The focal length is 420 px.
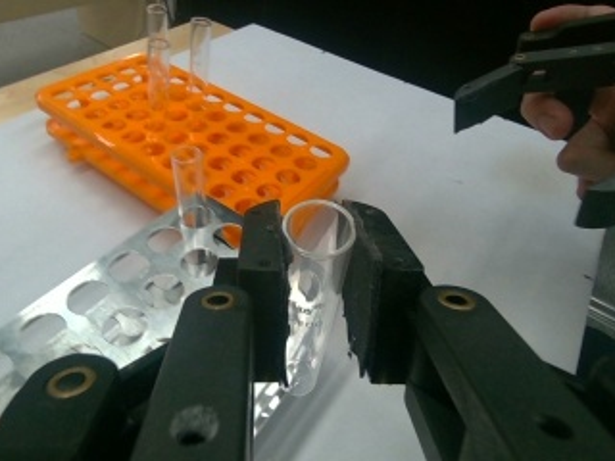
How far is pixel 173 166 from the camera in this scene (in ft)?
0.636

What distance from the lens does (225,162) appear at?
30.2 cm

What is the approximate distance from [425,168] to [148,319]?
317 mm

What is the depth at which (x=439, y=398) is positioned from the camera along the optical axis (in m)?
0.074

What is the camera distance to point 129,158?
0.945 feet

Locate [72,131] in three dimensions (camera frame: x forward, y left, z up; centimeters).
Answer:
(33.7, 20.1, 8.5)

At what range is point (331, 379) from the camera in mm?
248

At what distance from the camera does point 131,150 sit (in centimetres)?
28.8

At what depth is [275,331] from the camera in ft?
0.264

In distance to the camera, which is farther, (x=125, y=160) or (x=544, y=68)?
(x=125, y=160)

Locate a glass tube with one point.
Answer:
[314, 289]

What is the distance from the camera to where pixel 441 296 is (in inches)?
2.98

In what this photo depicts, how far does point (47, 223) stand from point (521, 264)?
1.193ft

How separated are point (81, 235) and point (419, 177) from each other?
0.297 m

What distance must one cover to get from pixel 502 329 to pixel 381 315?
0.069ft

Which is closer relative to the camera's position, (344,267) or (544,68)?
(344,267)

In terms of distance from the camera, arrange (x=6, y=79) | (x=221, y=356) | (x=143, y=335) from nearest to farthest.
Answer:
(x=221, y=356) < (x=143, y=335) < (x=6, y=79)

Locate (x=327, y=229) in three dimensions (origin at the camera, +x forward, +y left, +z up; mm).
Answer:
(99, -4, 0)
